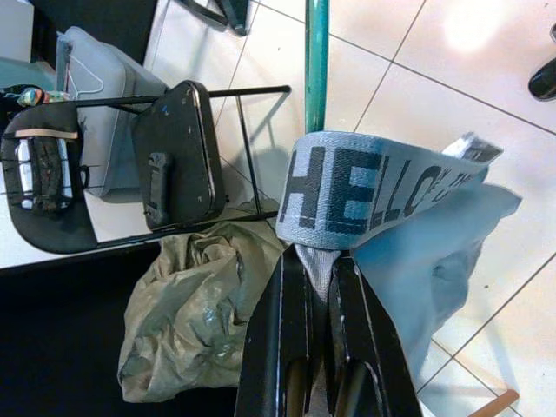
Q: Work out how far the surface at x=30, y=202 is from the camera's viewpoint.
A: The camera is 87.9 cm from the surface at x=30, y=202.
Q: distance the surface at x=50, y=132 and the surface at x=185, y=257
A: approx 48.9 cm
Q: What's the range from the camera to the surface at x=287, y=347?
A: Maybe 6.7 cm.
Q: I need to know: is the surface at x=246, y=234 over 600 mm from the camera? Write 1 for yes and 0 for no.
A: 1
